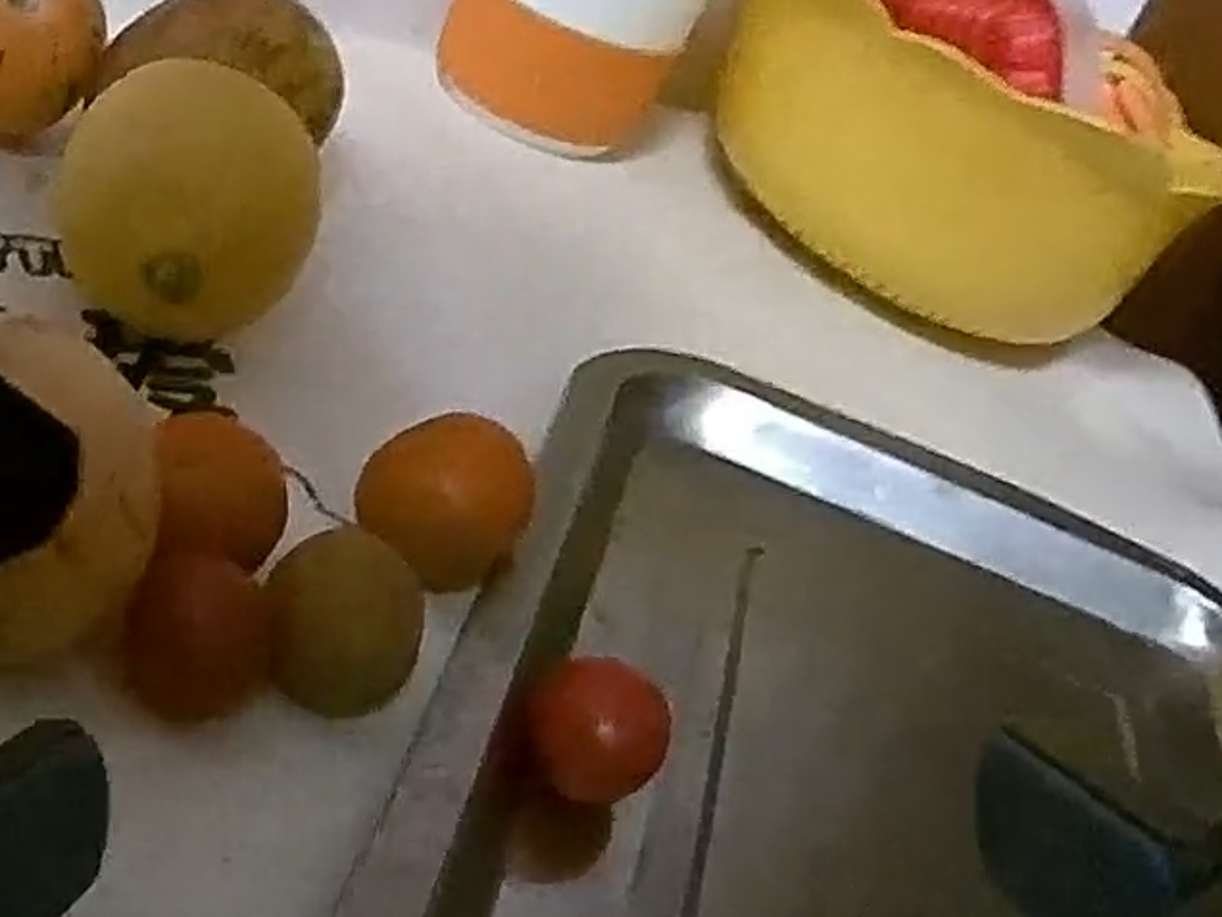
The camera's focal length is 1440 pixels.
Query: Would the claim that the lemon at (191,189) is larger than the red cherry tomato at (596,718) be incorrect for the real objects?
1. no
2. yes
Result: 1. no
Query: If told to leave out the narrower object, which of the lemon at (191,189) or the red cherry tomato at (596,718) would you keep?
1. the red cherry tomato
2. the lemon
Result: 2. the lemon
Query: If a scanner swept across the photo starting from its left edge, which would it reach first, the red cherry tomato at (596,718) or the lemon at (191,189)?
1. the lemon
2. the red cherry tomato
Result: 1. the lemon
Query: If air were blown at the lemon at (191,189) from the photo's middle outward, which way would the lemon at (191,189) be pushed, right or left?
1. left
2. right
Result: 1. left
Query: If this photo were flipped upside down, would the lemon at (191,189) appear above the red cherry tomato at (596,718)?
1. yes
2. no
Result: 2. no
